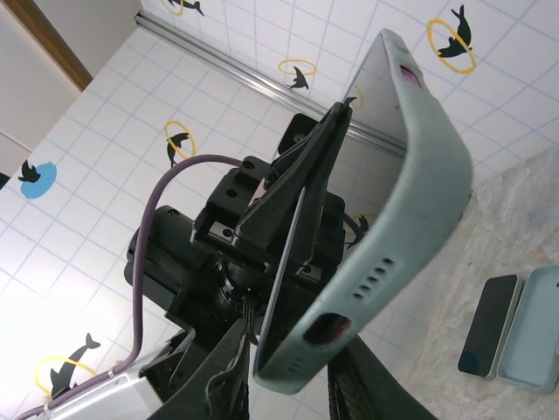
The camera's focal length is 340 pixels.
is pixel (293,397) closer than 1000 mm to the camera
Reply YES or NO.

YES

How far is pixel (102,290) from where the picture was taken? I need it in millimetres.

740 mm

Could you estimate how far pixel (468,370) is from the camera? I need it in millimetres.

454 mm

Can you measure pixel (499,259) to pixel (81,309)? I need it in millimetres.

812 mm

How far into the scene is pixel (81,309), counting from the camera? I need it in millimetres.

729 mm

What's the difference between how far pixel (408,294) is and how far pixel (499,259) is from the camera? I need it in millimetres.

231 mm

